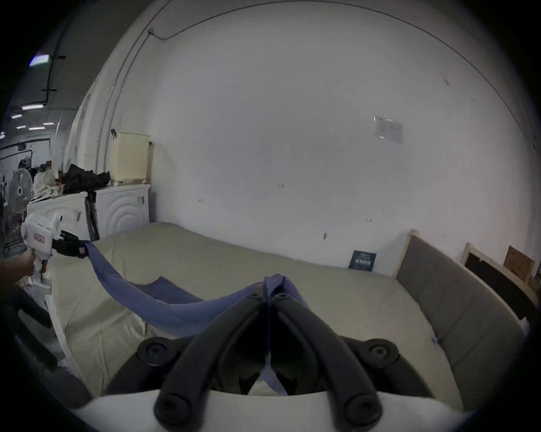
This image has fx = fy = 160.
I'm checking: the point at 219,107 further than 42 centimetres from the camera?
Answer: Yes
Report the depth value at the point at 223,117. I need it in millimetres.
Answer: 1021 millimetres
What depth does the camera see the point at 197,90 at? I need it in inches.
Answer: 40.2 inches
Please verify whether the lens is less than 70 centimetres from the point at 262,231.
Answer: No
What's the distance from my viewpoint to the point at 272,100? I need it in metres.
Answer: 0.917 metres
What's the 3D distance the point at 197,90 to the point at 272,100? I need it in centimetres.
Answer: 72.9 centimetres
